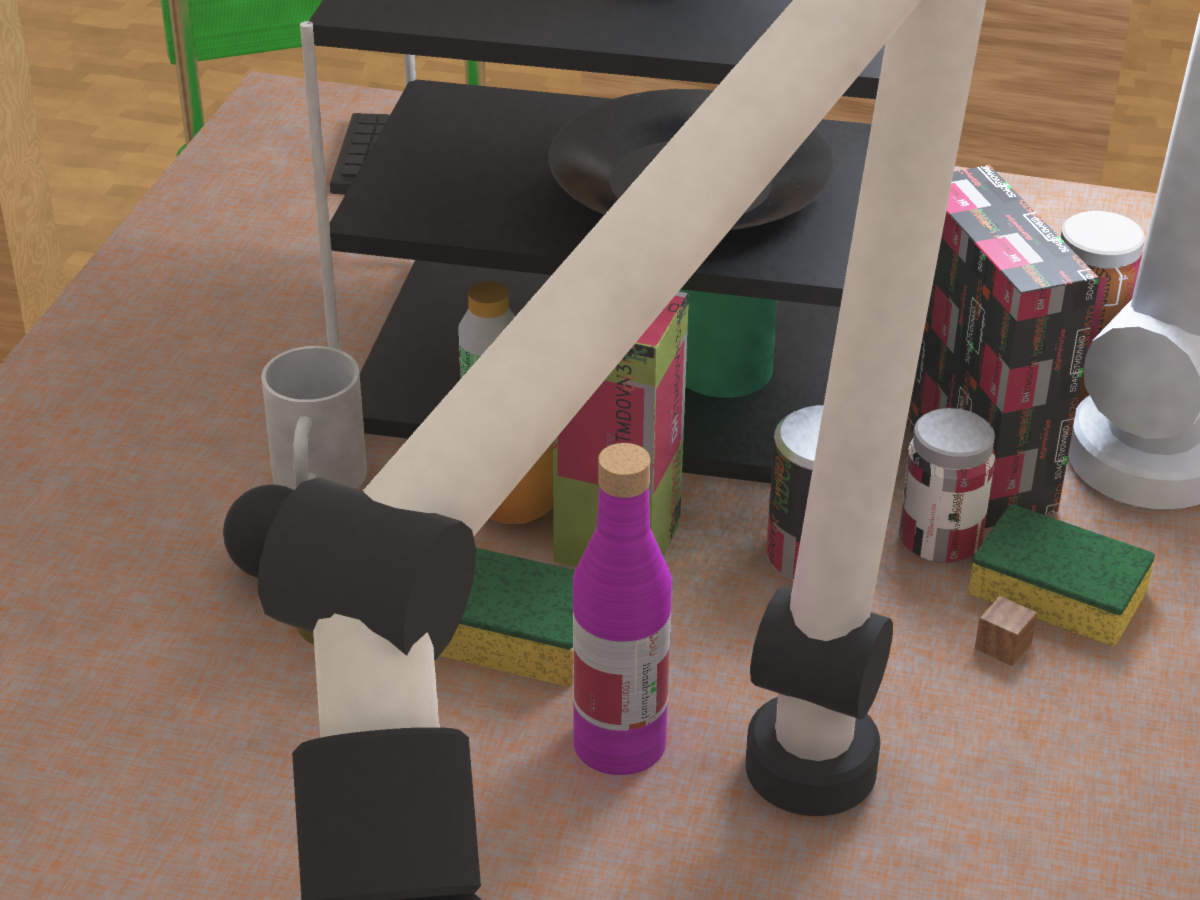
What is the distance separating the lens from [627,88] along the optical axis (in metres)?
3.517

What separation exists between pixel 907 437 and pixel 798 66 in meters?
0.665

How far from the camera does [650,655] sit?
50.91 inches

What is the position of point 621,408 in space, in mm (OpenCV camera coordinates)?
(14, -28, 1410)

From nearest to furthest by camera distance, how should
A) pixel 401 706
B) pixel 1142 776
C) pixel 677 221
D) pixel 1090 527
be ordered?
1. pixel 401 706
2. pixel 677 221
3. pixel 1142 776
4. pixel 1090 527

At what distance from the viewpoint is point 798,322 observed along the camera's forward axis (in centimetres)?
173.0

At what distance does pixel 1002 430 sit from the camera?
1.492m

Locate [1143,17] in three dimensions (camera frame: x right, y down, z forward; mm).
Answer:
(1055, -840, 4124)

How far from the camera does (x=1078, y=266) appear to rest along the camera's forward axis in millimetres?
1447

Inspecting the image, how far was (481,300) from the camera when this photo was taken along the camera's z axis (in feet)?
5.134

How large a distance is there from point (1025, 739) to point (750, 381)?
0.393 meters

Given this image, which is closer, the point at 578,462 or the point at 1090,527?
the point at 578,462

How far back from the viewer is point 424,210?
155.1 centimetres

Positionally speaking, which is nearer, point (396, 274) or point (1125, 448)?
point (1125, 448)

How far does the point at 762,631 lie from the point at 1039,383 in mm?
332

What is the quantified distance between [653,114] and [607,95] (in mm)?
1925

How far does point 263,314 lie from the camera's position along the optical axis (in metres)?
1.762
